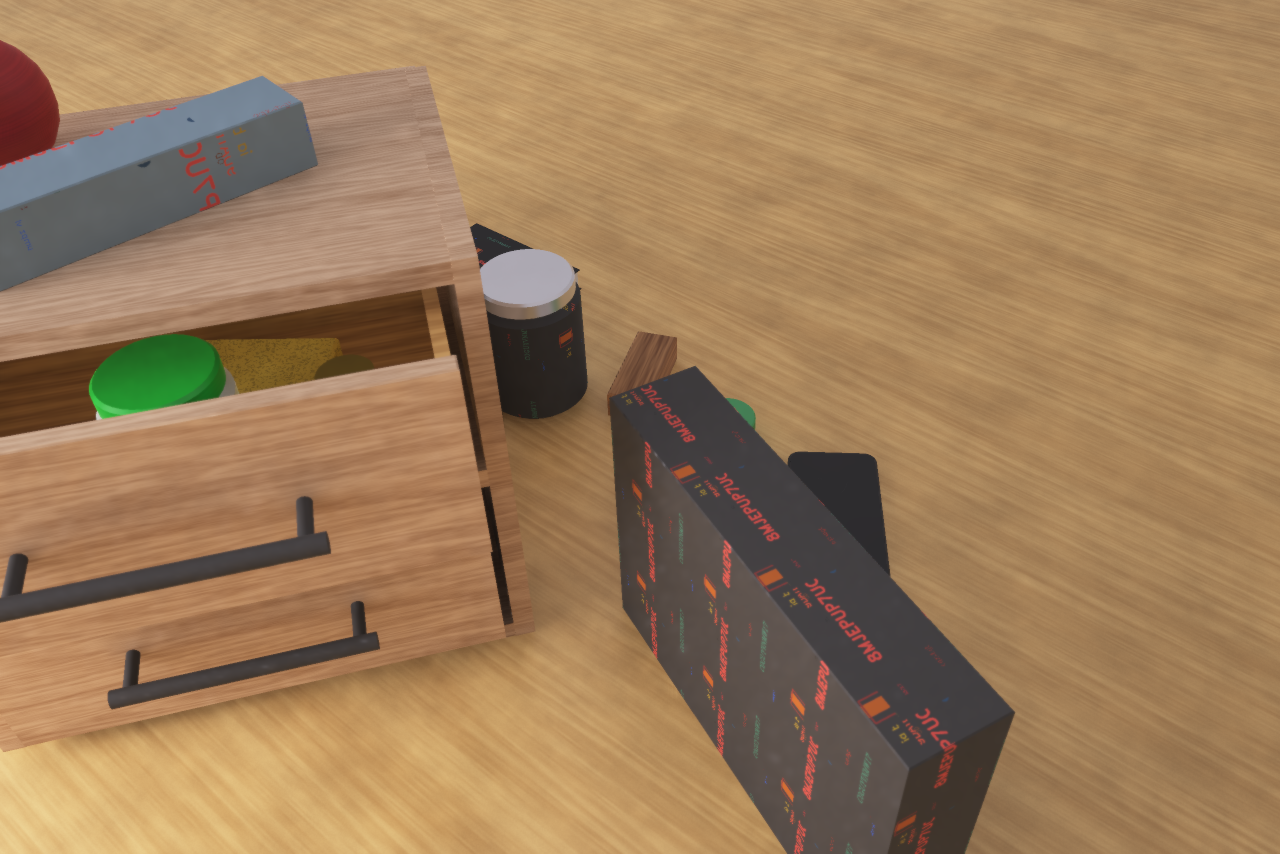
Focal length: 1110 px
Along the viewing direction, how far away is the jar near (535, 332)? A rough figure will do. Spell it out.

Eighty-four centimetres

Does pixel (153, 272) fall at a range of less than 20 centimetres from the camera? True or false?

False

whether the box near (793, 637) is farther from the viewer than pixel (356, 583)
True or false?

False

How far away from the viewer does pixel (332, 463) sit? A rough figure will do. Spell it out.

Fifty-three centimetres

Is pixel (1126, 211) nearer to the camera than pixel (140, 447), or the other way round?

Pixel (140, 447)

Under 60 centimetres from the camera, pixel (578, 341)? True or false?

False

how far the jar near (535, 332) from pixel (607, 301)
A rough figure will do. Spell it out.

Twenty centimetres

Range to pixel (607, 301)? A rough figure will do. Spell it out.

One hundred three centimetres

